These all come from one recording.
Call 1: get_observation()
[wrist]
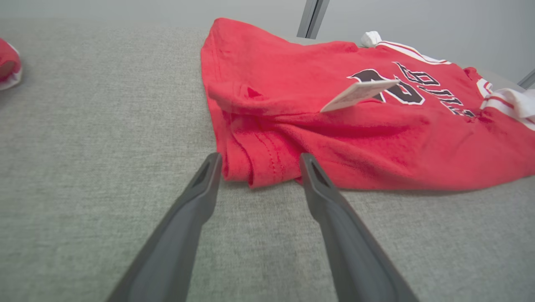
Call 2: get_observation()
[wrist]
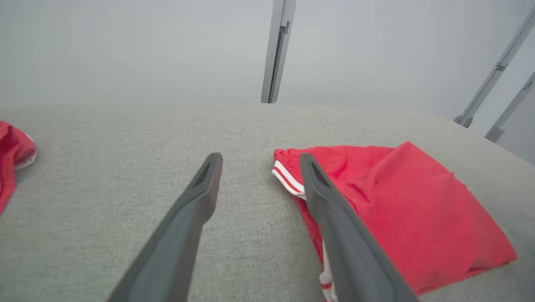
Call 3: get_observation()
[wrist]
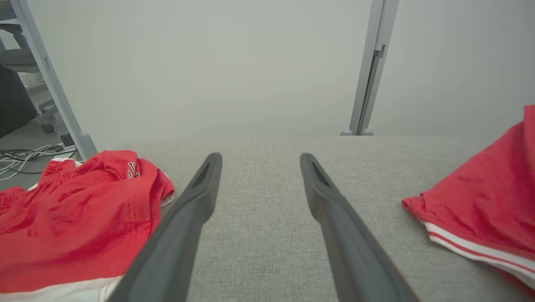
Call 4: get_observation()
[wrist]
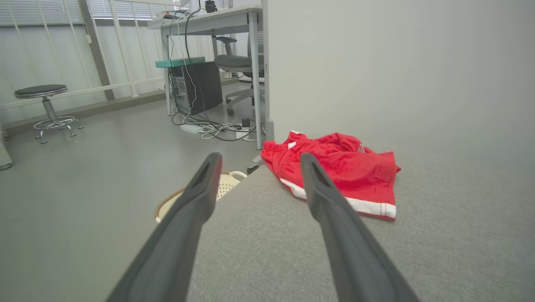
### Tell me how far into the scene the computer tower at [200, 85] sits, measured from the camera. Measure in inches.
About 74.8 inches.

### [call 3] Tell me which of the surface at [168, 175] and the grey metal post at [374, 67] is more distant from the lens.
The grey metal post at [374, 67].

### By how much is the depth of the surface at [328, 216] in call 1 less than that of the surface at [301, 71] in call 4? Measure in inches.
31.1 inches.

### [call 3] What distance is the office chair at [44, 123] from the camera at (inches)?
About 51.5 inches.

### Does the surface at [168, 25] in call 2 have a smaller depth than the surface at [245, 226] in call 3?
No.

